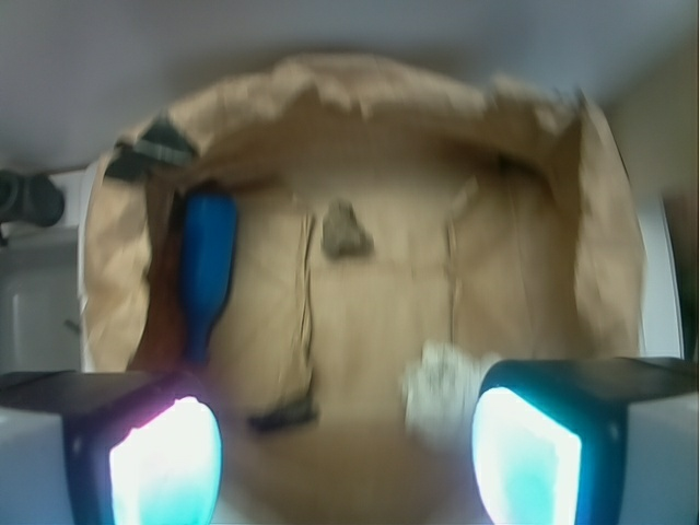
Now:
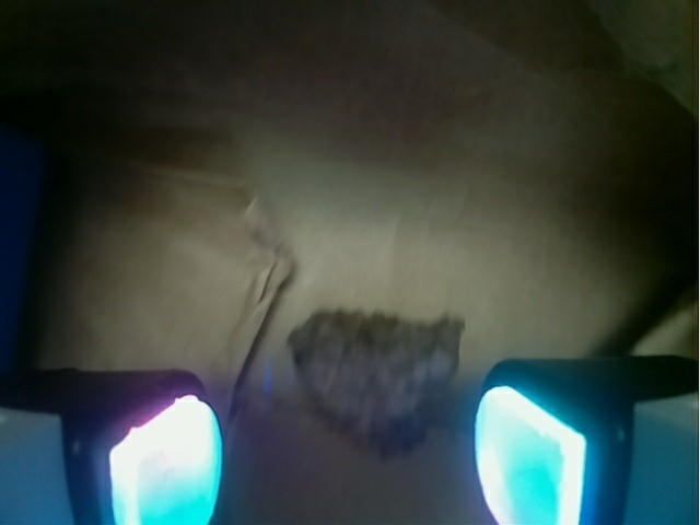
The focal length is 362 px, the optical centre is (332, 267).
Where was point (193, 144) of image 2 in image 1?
[267, 179]
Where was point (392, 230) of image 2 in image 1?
[350, 190]
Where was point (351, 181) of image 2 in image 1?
[330, 176]
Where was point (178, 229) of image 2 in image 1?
[270, 211]
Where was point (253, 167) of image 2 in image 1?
[291, 181]
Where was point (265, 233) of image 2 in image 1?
[302, 204]
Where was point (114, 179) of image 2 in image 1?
[242, 199]
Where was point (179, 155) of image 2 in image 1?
[264, 184]
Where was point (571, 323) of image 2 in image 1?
[437, 209]
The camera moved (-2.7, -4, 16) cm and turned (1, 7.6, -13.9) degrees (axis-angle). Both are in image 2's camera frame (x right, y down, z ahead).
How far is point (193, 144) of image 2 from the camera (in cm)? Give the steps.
Same point in image 1: (267, 179)
Lens distortion: small
With the camera's turn undone = (267, 179) rotated by (-1, -7.6, 13.9) degrees = (240, 164)
Disparity in x = 240 - 193 = 47 px
Pixels from centre = 240 - 332 = -92 px
Depth = (focal length * move right - pixels from centre * move ahead) / disparity = (362 * (-2.7) - (-92) * 16) / 47 = (-977.4 - (-1472)) / 47 = 494.6 / 47 = 10.5 cm
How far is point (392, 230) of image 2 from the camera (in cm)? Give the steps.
Same point in image 1: (350, 190)
Lens distortion: small
With the camera's turn undone = (350, 190) rotated by (-1, -7.6, 13.9) degrees = (320, 197)
Disparity in x = 320 - 392 = -72 px
Pixels from centre = 320 - 332 = -12 px
Depth = (focal length * move right - pixels from centre * move ahead) / disparity = (362 * (-2.7) - (-12) * 16) / (-72) = (-977.4 - (-192)) / (-72) = -785.4 / (-72) = 10.9 cm
